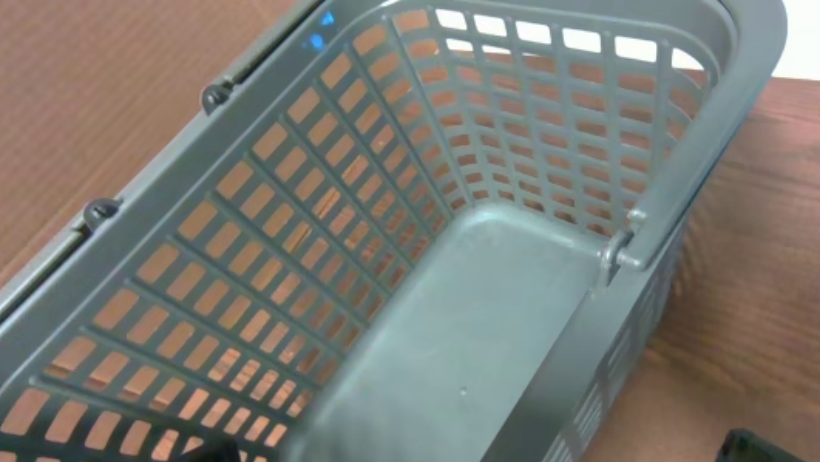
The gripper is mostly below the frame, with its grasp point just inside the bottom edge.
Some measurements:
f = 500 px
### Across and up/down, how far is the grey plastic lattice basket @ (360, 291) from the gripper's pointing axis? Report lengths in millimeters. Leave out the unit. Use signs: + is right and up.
-105, -138

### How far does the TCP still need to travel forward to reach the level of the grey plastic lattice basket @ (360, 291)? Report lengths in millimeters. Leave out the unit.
332

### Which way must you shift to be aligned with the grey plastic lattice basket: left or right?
left

